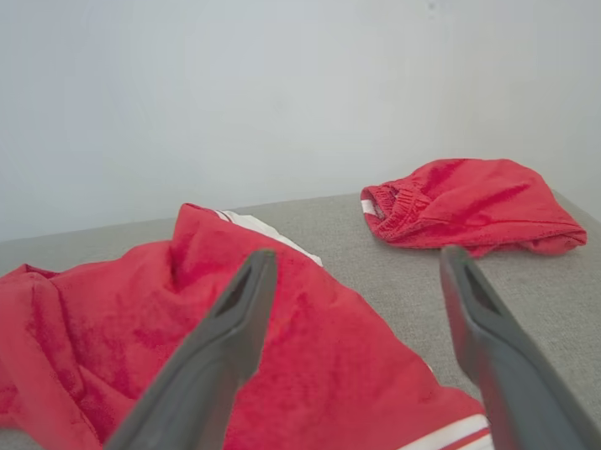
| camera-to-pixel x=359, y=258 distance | 37.3 cm |
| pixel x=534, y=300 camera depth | 29.2 cm |
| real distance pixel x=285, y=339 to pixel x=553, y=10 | 62.3 cm |
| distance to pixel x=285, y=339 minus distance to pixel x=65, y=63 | -38.2 cm |
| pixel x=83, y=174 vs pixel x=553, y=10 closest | Pixel x=553, y=10 |
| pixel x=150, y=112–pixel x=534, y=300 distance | 58.0 cm |
